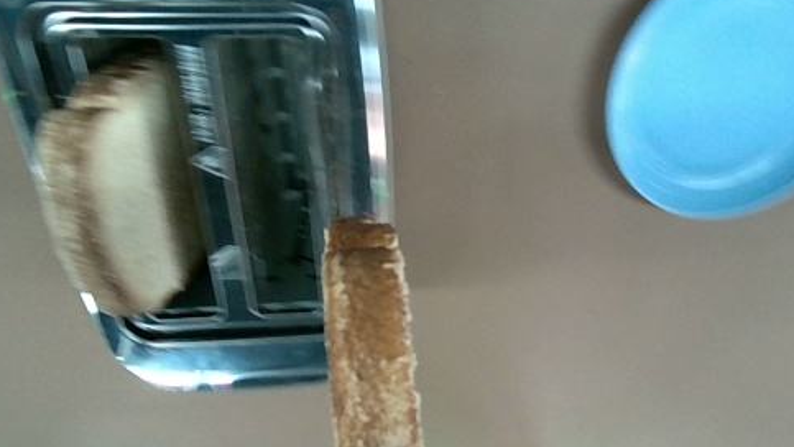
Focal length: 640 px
<question>In terms of distance to the camera, which is greater: the blue plate or the bread slice at <120, 212>?</question>
<answer>blue plate</answer>
<question>How far does the bread slice at <120, 212> extend at its longest? Answer in cm. Just the number.</question>
<answer>10.2</answer>
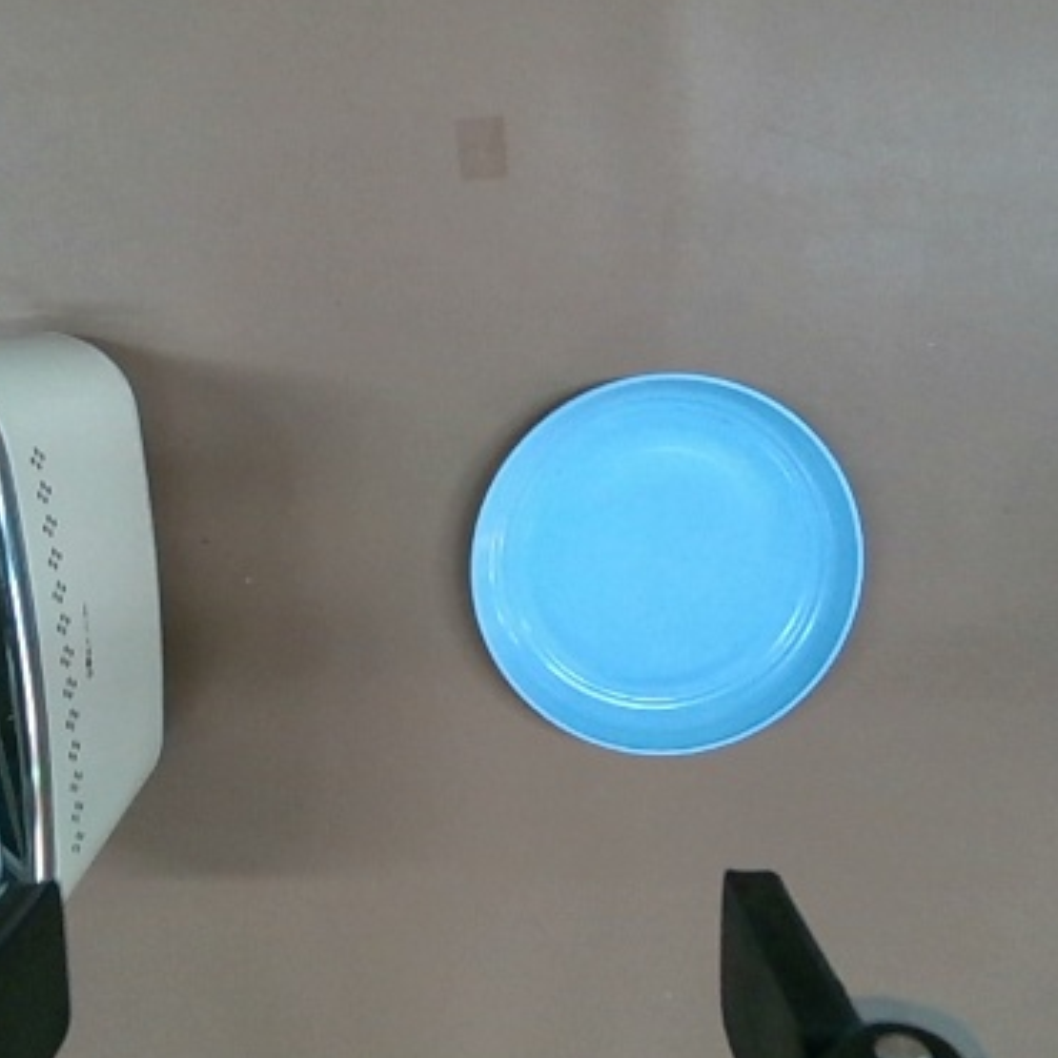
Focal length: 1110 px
<question>In terms of distance to the camera, which is greater: the blue plate or the toaster?</question>
<answer>blue plate</answer>
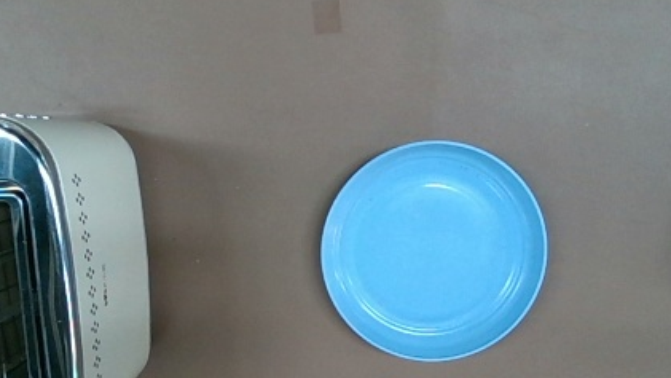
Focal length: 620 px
<question>In terms of distance to the camera, which is greater: the toaster or the blue plate?</question>
<answer>blue plate</answer>
